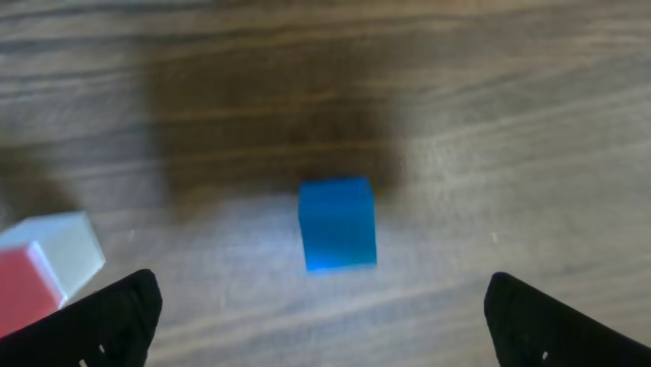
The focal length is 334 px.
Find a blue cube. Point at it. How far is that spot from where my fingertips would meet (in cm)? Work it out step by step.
Where the fingertips would meet: at (324, 289), depth ≈ 9.9 cm
Blue cube: at (337, 224), depth ≈ 11.4 cm
Ahead = object depth − fingertip depth = 11.4 − 9.9 = 1.5 cm
Right of the fingertips ≈ 0.5 cm
Down from the fingertips ≈ -1.8 cm
Total distance = √(ahead² + right² + down²) = √(1.5² + 0.5² + (-1.8)²) = 2.4 cm
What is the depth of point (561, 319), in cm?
6.9
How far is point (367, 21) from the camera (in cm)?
11.6
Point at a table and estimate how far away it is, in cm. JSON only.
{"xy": [508, 121], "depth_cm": 12.9}
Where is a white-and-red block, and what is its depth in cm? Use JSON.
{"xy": [41, 271], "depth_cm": 11.7}
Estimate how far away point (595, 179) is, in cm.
13.9
